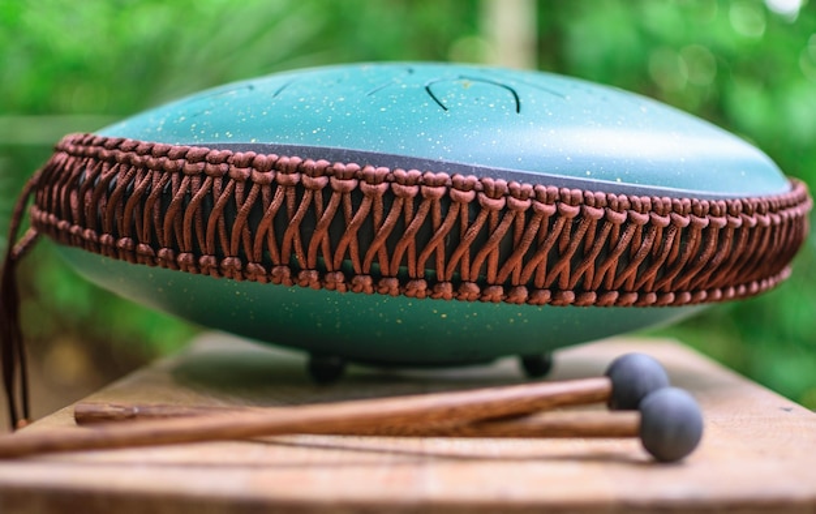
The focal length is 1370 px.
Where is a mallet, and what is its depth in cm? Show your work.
Position in the image: (648, 424)
Opposite edges: (74, 414), (700, 429)
Size in the image = √((700 - 74)² + (429 - 414)²) = 626 px
Actual size ≈ 23.1 cm
Distance = focal length · actual size / size in the image = 1370 · 23.1 / 626 = 50.6 cm
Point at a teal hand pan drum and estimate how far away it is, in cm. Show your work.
Position in the image: (422, 210)
Opposite edges: (37, 205), (803, 221)
Size in the image = √((803 - 37)² + (221 - 205)²) = 766 px
Actual size ≈ 31.8 cm
Distance = focal length · actual size / size in the image = 1370 · 31.8 / 766 = 56.9 cm
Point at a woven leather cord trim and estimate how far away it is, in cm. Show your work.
Position in the image: (407, 228)
Opposite edges: (37, 197), (793, 255)
Size in the image = √((793 - 37)² + (255 - 197)²) = 758 px
Actual size ≈ 30.4 cm
Distance = focal length · actual size / size in the image = 1370 · 30.4 / 758 = 54.9 cm
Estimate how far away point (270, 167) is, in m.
0.540
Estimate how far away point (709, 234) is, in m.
0.572
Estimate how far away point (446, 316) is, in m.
0.575
